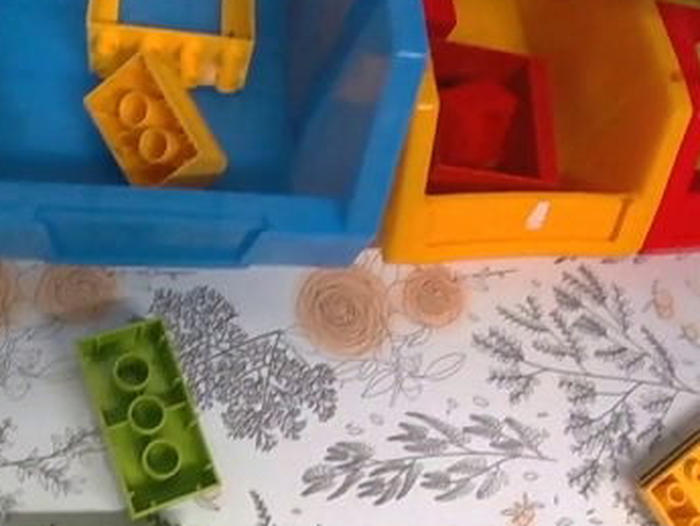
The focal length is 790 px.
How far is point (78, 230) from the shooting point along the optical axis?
0.839ft

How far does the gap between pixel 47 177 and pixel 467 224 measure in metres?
0.17

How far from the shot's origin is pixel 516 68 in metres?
0.37

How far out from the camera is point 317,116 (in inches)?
12.14

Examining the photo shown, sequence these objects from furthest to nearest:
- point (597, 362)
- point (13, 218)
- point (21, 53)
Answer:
point (597, 362) → point (21, 53) → point (13, 218)

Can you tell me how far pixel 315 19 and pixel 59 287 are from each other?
144 mm

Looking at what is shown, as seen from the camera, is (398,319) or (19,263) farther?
(398,319)

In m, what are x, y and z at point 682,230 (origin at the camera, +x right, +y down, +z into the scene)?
(0.146, -0.014, 0.353)

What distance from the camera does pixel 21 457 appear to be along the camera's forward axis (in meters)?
0.27

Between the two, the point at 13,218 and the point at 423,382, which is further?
the point at 423,382

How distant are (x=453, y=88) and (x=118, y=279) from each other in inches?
6.59

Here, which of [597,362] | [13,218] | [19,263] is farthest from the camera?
[597,362]

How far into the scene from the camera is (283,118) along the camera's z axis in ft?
1.14

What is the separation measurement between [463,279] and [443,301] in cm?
1.5

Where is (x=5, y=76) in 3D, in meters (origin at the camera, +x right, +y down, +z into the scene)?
(-0.138, -0.075, 0.315)

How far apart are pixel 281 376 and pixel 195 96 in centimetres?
12.5

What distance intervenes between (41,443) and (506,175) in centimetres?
21.1

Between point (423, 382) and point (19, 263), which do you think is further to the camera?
point (423, 382)

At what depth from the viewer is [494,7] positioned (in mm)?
413

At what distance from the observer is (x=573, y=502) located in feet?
1.08

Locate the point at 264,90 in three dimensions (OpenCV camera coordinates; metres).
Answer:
(-0.038, -0.075, 0.351)

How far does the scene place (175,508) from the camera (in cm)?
27.7

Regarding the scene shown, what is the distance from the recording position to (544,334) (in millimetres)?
355
